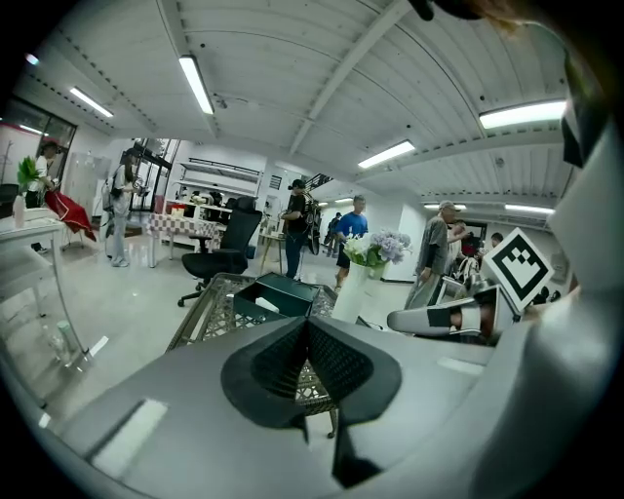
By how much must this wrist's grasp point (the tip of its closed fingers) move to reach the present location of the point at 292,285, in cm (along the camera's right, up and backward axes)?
(-7.9, -10.5, -49.5)

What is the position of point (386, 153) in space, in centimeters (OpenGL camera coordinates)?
(125.2, 152.4, -198.1)

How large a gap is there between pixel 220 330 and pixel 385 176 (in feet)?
14.525

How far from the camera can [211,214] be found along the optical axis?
3357mm

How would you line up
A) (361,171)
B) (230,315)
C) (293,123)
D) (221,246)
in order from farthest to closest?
(361,171) > (293,123) > (221,246) > (230,315)

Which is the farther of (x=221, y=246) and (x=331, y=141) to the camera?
(x=331, y=141)

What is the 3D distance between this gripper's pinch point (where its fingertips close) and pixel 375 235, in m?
0.355

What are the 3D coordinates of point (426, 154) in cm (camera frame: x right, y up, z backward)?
(214.0, 170.1, -199.1)

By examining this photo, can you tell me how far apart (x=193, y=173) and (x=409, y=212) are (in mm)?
6373

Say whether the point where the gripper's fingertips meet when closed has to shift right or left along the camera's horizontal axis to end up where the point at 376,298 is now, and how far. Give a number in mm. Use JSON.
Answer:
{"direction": "right", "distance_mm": 1326}

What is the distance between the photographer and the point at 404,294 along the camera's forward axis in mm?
3166

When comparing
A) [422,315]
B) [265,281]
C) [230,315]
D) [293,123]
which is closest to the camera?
[422,315]

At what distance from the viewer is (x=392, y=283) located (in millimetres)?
4109

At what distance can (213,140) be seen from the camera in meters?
2.870

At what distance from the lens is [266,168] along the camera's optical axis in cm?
336.6

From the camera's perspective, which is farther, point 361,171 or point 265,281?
point 361,171

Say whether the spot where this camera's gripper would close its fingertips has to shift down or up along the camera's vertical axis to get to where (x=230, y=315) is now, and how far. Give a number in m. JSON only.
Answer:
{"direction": "down", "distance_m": 0.166}

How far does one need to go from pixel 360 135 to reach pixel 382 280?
148.00 inches

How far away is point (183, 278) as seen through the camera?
162.2 cm

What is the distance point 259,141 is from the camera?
315.4cm

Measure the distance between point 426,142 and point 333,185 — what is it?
3715 mm

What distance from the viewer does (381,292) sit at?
3082 mm

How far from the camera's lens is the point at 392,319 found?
0.152 metres

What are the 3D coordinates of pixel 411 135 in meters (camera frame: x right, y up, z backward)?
(1.684, 1.833, -1.771)

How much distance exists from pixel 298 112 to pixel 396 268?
4.564m

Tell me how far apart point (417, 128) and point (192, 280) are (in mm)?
3933

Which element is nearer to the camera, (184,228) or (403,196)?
(184,228)
